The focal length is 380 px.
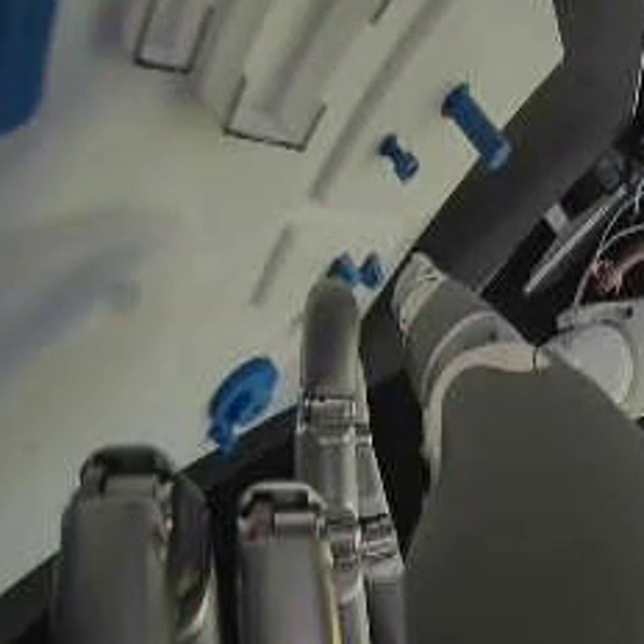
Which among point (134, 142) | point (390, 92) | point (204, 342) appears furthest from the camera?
point (204, 342)

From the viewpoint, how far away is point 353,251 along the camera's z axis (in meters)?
0.277

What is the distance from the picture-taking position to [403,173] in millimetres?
200

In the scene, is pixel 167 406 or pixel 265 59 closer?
pixel 265 59

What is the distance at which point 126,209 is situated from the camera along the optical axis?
14.0cm

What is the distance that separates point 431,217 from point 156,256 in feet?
0.790

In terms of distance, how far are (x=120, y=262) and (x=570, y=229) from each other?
1.662m

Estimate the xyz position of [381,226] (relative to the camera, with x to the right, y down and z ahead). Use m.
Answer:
(0.042, -0.058, 0.279)

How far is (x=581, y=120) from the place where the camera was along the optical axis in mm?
370

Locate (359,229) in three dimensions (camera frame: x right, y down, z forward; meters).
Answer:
(0.024, -0.052, 0.262)

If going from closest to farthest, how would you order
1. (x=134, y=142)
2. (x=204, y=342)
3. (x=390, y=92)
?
(x=134, y=142) → (x=390, y=92) → (x=204, y=342)

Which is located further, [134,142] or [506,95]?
[506,95]

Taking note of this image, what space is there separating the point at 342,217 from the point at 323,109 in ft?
0.317

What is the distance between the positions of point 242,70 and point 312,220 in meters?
0.111

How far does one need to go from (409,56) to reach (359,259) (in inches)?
5.51

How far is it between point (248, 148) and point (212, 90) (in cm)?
3.9

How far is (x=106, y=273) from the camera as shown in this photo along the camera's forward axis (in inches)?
5.95

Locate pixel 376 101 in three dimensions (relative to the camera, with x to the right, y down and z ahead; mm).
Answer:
(22, -88, 179)

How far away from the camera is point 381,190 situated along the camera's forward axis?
9.47 inches

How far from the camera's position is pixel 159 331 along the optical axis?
199mm

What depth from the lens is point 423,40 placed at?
16.3 cm

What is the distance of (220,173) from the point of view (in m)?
0.161

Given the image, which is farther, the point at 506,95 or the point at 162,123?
the point at 506,95
